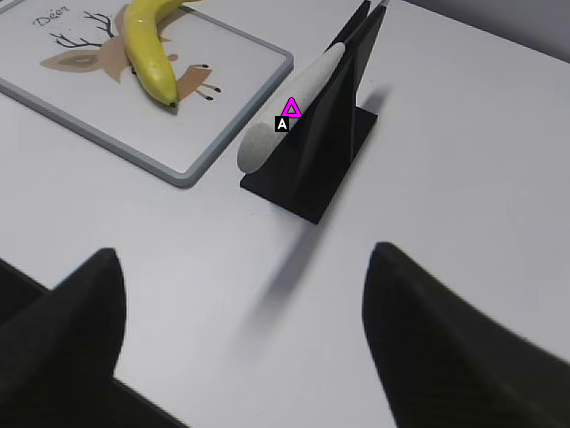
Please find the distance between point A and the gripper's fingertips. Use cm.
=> 18.4 cm.
